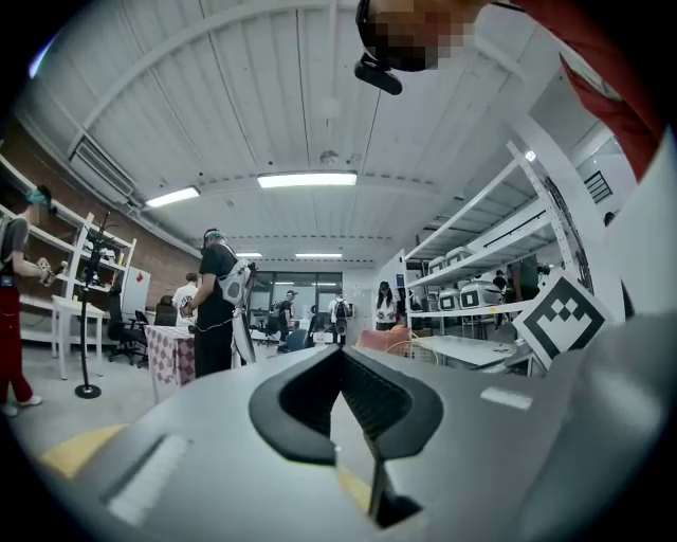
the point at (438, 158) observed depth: 1.6 meters.
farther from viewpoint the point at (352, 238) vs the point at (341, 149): The point at (352, 238).
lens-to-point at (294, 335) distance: 2.2 meters.
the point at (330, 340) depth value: 5.1 meters.
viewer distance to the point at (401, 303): 5.4 meters.
